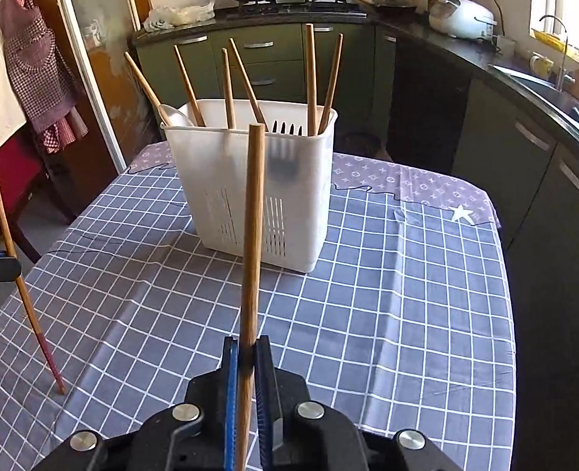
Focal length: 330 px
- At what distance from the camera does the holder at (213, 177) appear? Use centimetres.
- 28.0 centimetres or so.
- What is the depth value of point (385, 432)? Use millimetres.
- 220 millimetres from the camera.
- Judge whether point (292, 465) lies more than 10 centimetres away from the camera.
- No
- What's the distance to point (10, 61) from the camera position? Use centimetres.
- Approximately 76.5 centimetres.
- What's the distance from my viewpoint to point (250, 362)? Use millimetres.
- Approximately 114 millimetres.
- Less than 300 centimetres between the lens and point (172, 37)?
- Yes
